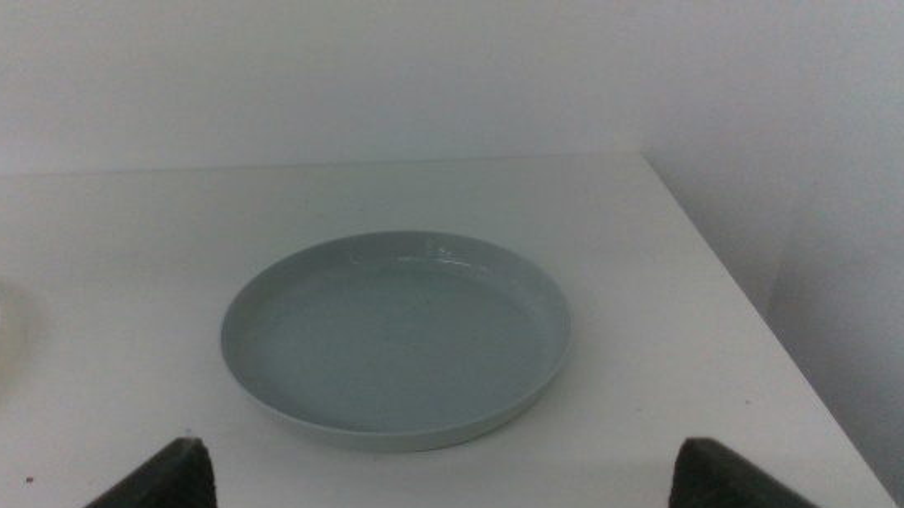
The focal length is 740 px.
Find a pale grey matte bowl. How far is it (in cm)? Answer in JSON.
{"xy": [396, 332], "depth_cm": 41.0}
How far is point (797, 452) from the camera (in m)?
0.33
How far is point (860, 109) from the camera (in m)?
0.55
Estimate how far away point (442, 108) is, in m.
0.60
